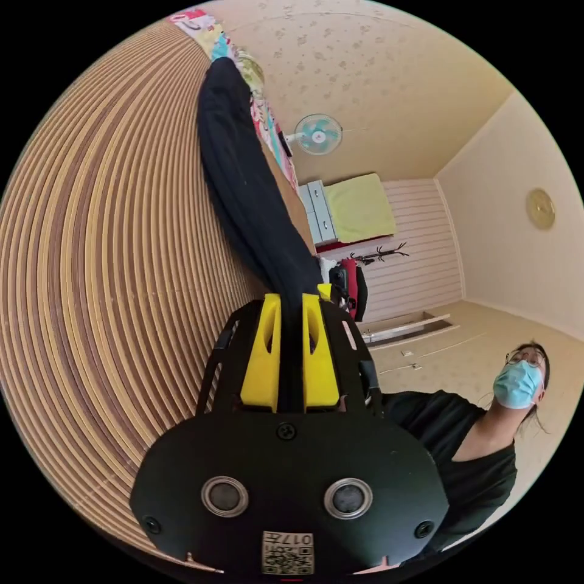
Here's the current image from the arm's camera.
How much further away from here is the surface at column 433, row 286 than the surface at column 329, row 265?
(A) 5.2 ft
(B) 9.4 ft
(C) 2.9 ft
A
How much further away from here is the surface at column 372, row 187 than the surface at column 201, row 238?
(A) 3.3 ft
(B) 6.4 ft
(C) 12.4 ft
B
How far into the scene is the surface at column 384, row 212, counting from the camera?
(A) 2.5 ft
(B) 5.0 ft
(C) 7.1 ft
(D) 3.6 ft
C
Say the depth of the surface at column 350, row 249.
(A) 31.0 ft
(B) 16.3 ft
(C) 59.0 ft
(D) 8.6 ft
D
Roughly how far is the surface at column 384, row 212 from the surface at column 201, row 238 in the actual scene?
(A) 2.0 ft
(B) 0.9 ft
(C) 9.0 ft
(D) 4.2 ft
C
